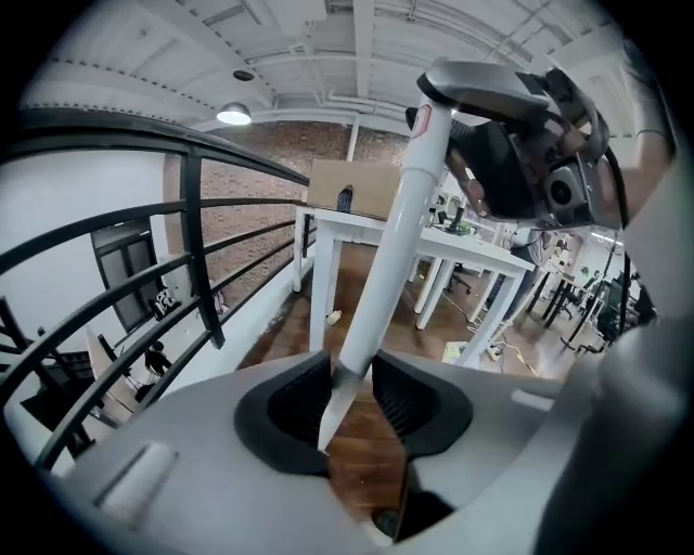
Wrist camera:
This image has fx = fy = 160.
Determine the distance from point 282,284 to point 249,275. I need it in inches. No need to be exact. Roughly 134 inches.
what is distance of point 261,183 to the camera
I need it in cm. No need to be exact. Roughly 308 centimeters.
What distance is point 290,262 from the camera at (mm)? Roughly 1514 millimeters.
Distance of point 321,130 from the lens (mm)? Roughly 2625 millimeters.
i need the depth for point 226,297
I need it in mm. Roughly 4302 millimeters.
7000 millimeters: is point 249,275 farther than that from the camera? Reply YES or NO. NO.
